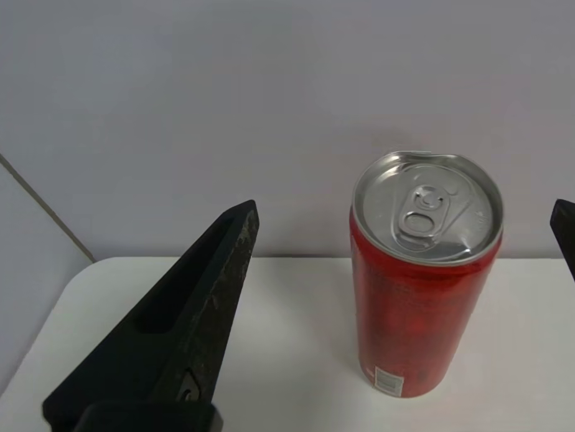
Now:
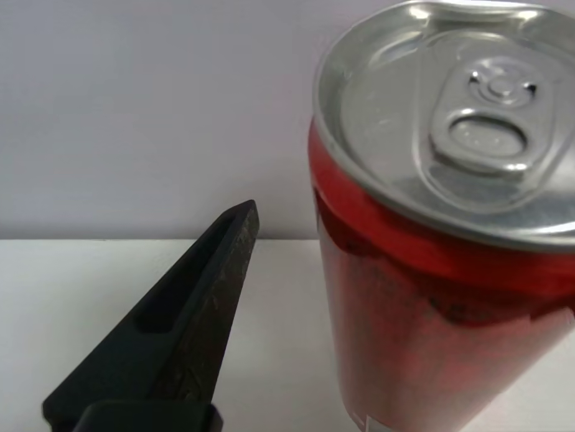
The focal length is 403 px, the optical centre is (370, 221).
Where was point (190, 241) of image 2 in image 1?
hidden
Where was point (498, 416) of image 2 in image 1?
[466, 379]
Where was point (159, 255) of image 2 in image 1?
hidden
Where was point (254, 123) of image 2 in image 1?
[303, 181]
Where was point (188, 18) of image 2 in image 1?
[268, 126]
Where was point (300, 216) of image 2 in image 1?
[330, 241]
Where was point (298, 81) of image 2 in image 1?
[332, 158]
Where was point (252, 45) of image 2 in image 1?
[305, 139]
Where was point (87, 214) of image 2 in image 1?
[180, 240]
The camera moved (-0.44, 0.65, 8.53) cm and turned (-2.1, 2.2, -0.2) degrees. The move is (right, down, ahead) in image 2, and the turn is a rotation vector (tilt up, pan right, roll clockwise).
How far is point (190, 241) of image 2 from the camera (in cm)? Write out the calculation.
Same point in image 1: hidden, so can't triangulate
Estimated depth ~ 22.2 cm
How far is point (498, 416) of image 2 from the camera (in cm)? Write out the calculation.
Same point in image 1: (466, 379)
Lens distortion: small
Corrected for the turn = (466, 379) rotated by (2.1, -2.2, 0.2) degrees = (448, 361)
Parallax in y = 361 - 416 = -55 px
Pixels from centre = 361 - 221 = 140 px
Depth = (focal length * move down - pixels from centre * move ahead) / parallax = (403 * 0.65 - 140 * 8.53) / (-55) = (261.95 - 1194.2) / (-55) = -932.25 / (-55) = 16.9 cm
